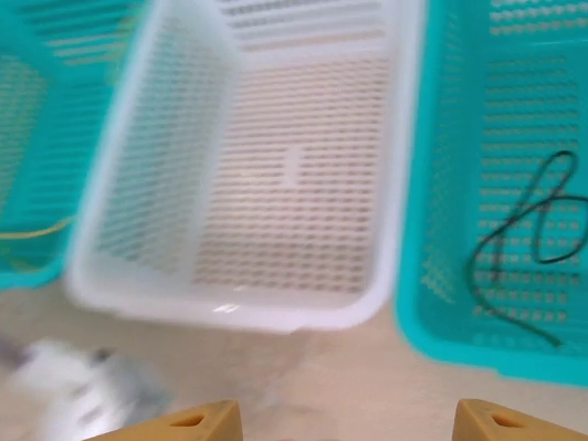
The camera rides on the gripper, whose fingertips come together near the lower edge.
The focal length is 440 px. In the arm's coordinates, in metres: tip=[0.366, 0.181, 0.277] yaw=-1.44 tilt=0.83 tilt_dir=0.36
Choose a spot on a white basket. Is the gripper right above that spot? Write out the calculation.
White basket: pixel (271, 166)
Spot straight below the gripper: (434, 417)
Gap right in the image ≈ -0.148 m
Gap up in the image ≈ 0.242 m
Image right, in the arm's axes = (cos(yaw), sin(yaw)) = (cos(-1.44), sin(-1.44)) = (0.130, -0.991)
Image up, in the arm's axes = (-sin(yaw), cos(yaw)) = (0.991, 0.130)
Move = gap right · image right + gap up · image up = -0.148 · (0.130, -0.991) + 0.242 · (0.991, 0.130) = (0.221, 0.178) m
Goal = tip + move = (0.366, 0.181) + (0.221, 0.178) = (0.587, 0.359) m
Length of the move = √(0.221² + 0.178²) = 0.284 m
Lined up (within 0.02 m)? 0.284 ≥ 0.02, so no
